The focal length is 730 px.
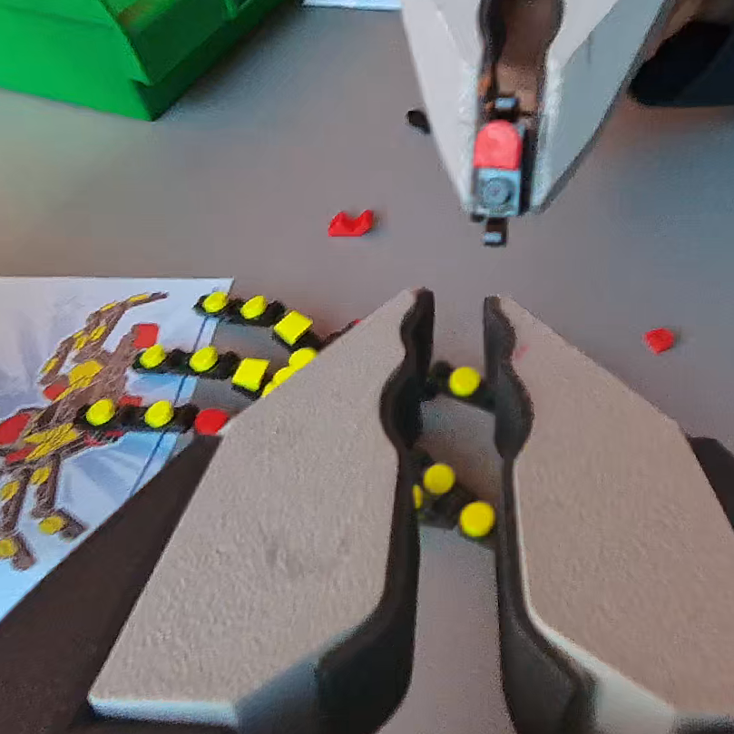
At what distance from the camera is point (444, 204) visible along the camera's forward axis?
0.29 meters

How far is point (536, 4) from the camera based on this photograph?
201mm

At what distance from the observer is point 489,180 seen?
131 mm

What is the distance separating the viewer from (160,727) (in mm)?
66

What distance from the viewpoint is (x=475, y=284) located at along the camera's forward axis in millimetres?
264

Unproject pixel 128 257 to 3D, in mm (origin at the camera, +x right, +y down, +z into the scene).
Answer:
(-89, -43, 303)

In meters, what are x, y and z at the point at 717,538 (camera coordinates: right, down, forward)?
(0.039, 0.019, 0.076)

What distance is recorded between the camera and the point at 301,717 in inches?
2.69

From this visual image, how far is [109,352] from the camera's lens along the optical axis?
0.895 feet

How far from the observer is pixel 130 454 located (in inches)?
9.50

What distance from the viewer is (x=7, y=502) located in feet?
0.76
